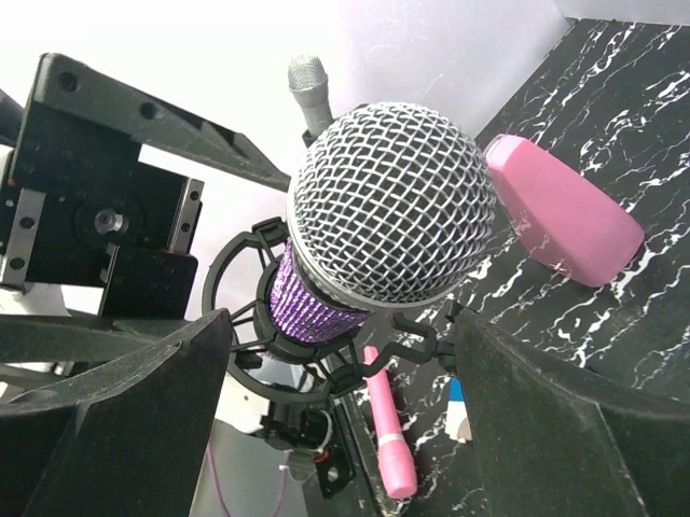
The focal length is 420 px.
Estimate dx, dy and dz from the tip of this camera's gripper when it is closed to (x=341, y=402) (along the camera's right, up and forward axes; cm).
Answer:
(-0.6, -21.9, 57.4)

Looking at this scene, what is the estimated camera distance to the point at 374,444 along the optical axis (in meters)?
0.621

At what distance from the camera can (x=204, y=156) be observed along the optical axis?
0.635 feet

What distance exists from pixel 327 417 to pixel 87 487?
667mm

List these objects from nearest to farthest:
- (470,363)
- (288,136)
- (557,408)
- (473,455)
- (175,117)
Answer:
(557,408) < (470,363) < (175,117) < (473,455) < (288,136)

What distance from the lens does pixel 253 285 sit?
34.81 inches

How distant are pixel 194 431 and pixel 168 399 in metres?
0.022

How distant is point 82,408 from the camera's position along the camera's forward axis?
0.213 feet

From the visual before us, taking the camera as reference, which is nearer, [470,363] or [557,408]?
[557,408]

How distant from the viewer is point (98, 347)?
203mm

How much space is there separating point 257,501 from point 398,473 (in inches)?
14.55

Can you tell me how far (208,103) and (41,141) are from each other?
537 mm

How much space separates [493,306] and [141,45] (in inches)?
24.72

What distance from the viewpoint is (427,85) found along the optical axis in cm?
75.3

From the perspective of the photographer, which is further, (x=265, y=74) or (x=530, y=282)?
(x=265, y=74)

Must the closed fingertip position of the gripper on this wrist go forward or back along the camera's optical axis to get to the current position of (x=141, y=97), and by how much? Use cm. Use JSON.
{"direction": "forward", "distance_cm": 3.8}

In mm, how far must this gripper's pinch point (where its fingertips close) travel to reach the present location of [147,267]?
141

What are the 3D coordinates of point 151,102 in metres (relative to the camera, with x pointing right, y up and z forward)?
(-0.088, 0.072, 0.190)

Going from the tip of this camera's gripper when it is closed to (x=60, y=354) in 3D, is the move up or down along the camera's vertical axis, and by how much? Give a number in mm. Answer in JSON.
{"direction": "down", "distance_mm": 24}

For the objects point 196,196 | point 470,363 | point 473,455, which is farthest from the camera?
point 473,455

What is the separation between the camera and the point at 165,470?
9.4cm

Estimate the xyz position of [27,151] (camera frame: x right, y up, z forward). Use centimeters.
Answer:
(-14.0, 4.9, 18.3)

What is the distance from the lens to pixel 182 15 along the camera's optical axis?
23.88 inches

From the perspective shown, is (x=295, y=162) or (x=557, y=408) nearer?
(x=557, y=408)

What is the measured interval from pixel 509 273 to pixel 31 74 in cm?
73.2

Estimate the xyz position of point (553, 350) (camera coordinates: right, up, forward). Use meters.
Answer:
(0.242, -0.102, 0.488)

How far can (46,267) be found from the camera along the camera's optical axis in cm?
20.7
